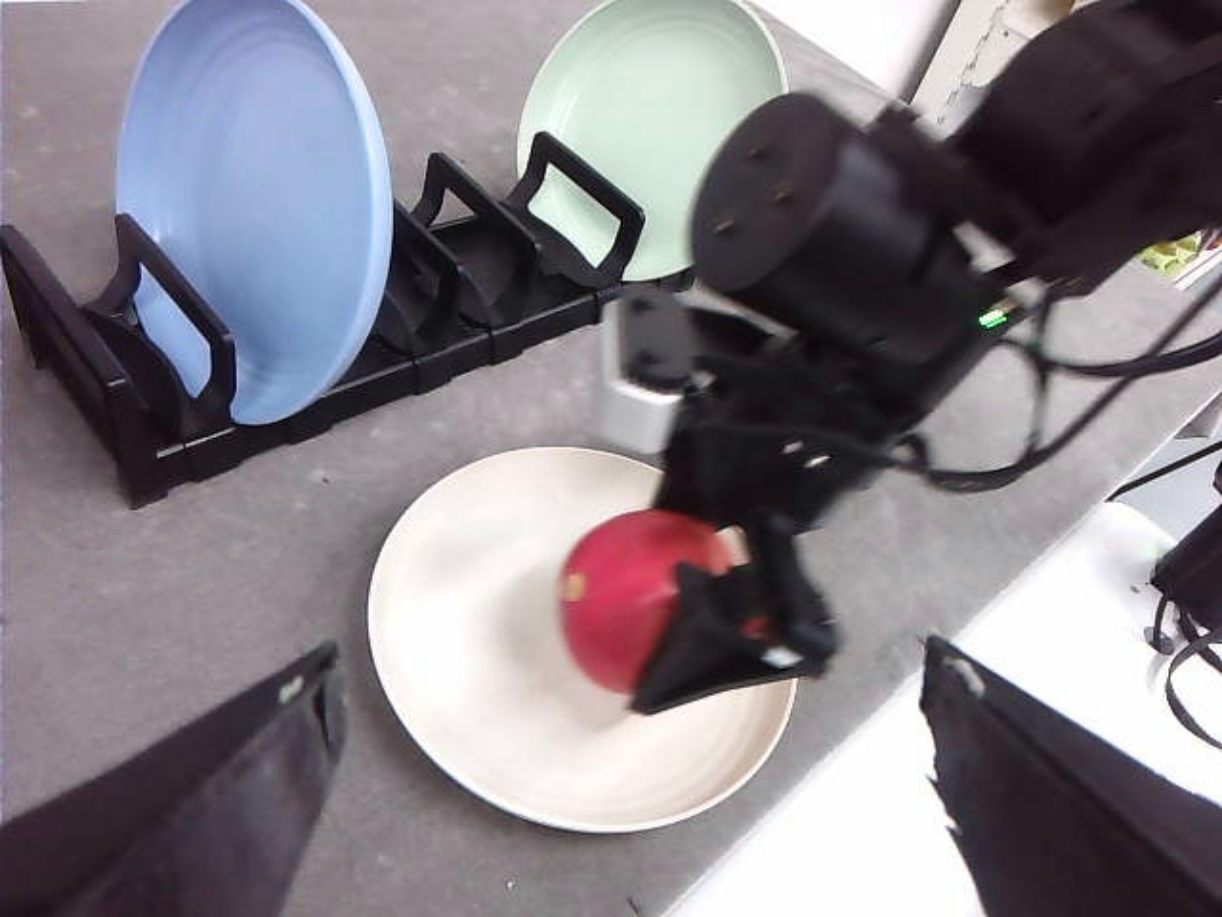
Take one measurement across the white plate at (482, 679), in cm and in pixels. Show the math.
Real size ≈ 19.5 cm
Edge pixels: (452, 476), (674, 821)
Size in the image = √((674 − 452)² + (821 − 476)²) = 410 px
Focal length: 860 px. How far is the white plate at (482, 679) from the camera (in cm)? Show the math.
Distance = focal length × real size ÷ size in the image = 860 × 19.5 ÷ 410 = 40.9 cm
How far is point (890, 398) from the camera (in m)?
0.29
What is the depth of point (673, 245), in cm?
58.8
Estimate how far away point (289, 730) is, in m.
0.10
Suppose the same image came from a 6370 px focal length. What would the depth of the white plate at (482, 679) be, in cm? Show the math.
Distance = focal length × real size ÷ size in the image = 6370 × 19.5 ÷ 410 = 303.0 cm
